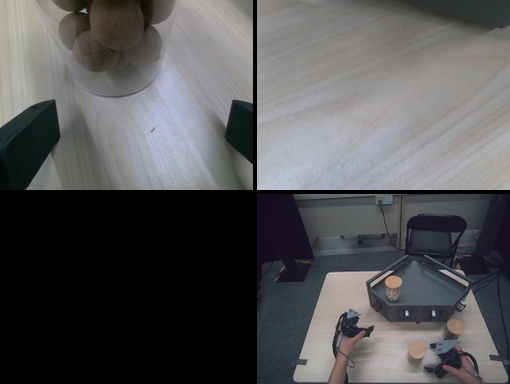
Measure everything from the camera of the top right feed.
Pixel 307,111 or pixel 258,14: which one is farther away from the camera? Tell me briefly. Pixel 258,14 is the farther one.
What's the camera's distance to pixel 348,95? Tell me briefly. Depth: 15.3 centimeters.
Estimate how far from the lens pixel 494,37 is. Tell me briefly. I'd say 18.6 centimeters.
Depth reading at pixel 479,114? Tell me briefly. About 16.0 centimeters from the camera.
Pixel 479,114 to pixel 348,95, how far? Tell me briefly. Somewhere around 5.7 centimeters.
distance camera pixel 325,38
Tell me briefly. Approximately 16.6 centimeters.
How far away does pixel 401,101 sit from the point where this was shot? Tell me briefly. Maybe 15.6 centimeters.
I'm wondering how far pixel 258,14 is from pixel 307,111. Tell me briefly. approx 5.8 centimeters
